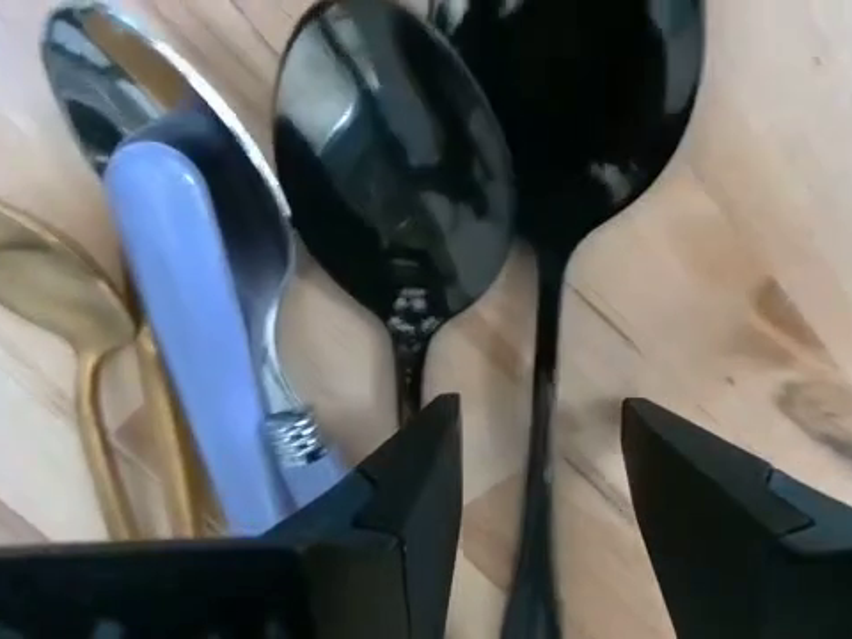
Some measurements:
silver spoon position in the image ... 93,71
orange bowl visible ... N
gold spoon position in the image ... 13,267
